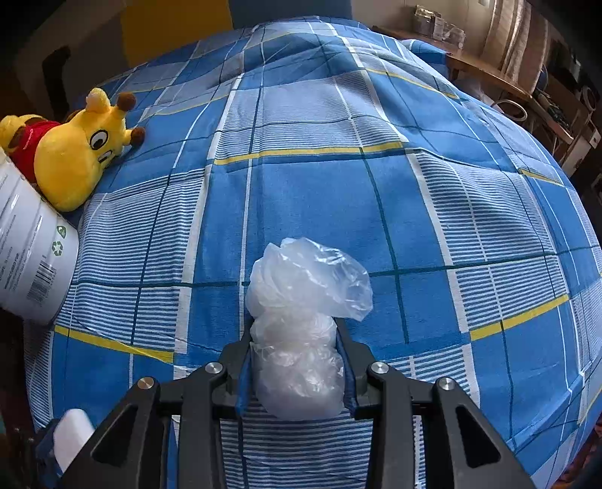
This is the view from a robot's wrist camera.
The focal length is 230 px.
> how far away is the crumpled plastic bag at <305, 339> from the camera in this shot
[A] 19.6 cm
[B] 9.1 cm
B
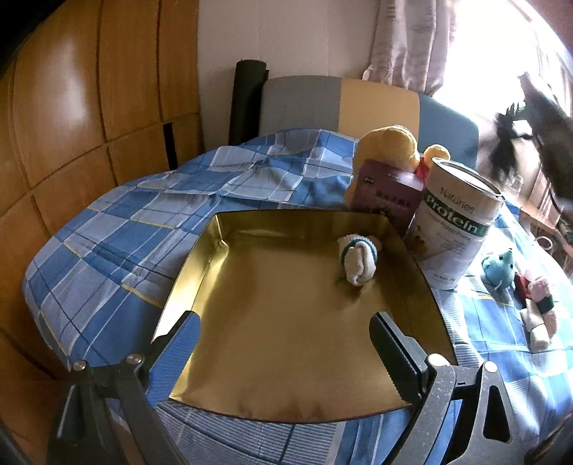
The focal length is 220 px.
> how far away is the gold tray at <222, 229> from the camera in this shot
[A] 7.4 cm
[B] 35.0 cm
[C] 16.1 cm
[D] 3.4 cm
B
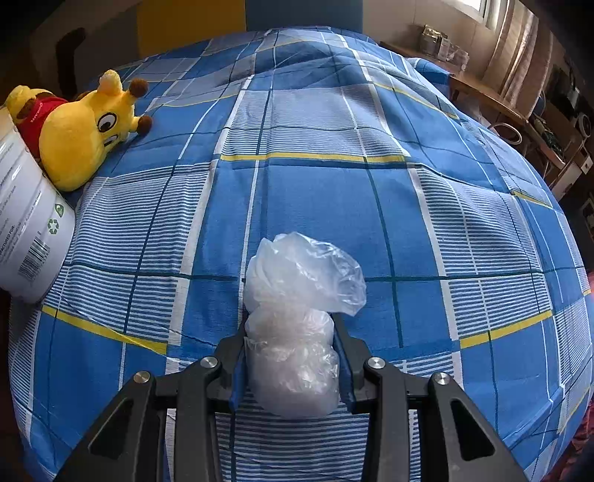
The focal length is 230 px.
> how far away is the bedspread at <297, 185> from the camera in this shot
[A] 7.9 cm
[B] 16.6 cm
B
